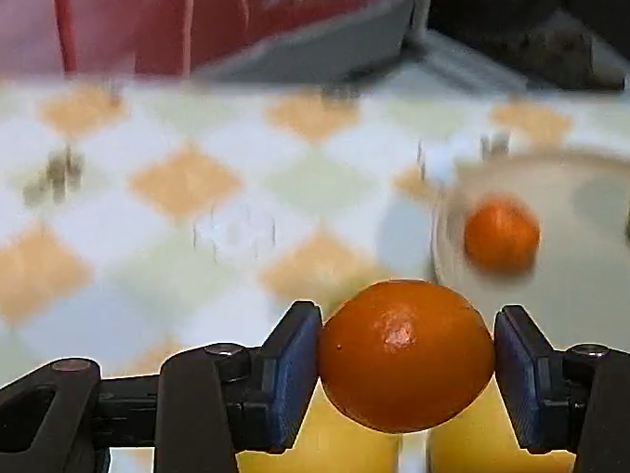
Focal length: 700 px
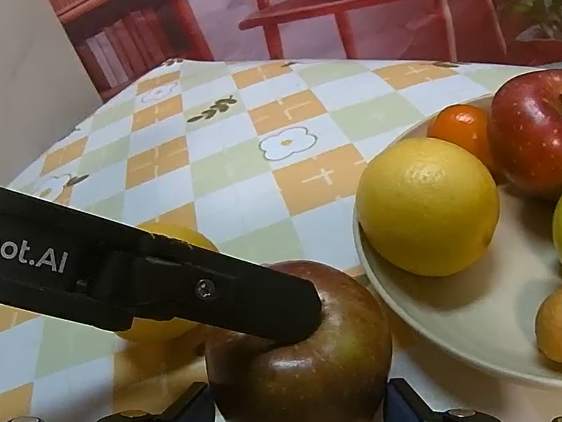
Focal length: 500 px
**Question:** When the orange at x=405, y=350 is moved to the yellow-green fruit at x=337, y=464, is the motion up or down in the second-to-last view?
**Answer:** down

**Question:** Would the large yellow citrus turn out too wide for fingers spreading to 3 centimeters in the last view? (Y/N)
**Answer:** Y

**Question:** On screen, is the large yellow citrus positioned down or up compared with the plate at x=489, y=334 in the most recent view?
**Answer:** up

